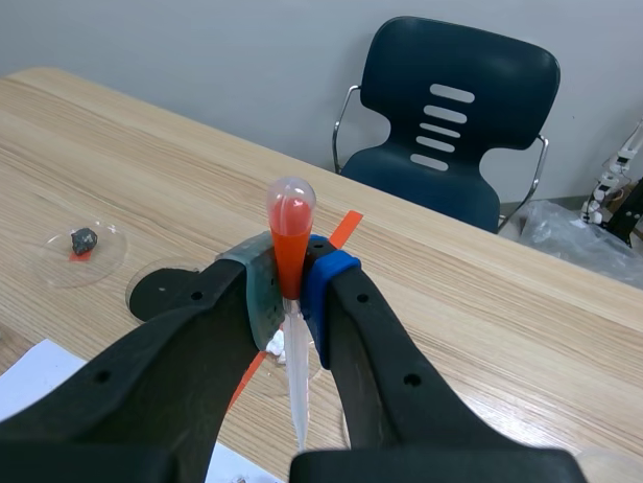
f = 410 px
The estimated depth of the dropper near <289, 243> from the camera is 3.8 in.
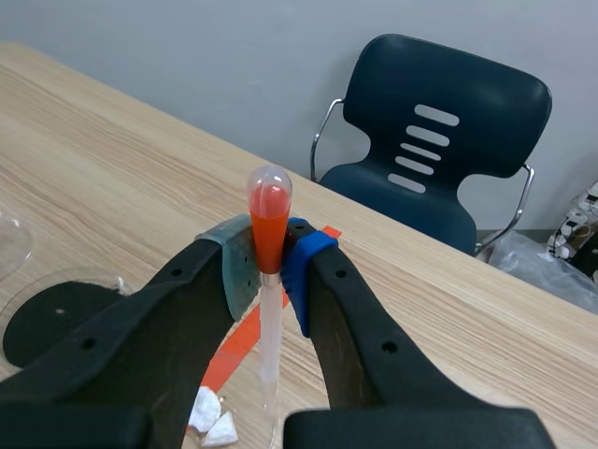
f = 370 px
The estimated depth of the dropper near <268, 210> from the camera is 3.5 in.
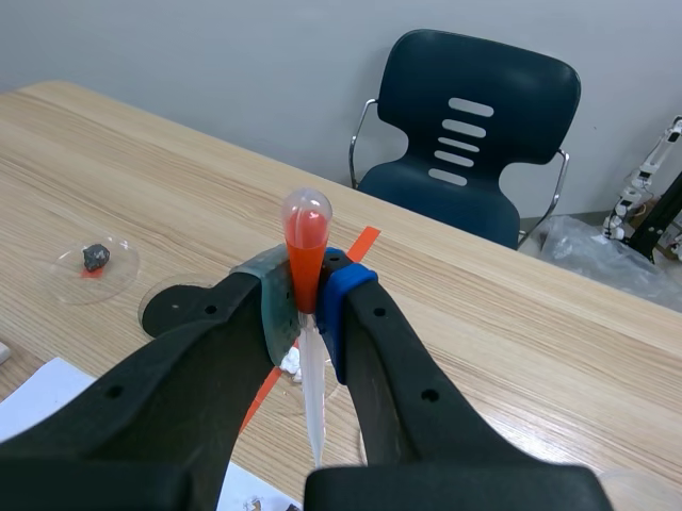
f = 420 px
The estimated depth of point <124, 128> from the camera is 25.4 in.
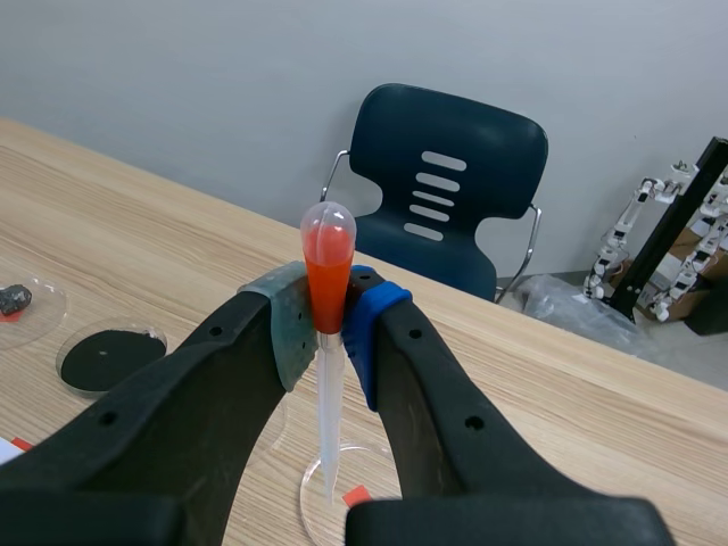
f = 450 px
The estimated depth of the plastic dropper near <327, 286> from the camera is 3.9 in.
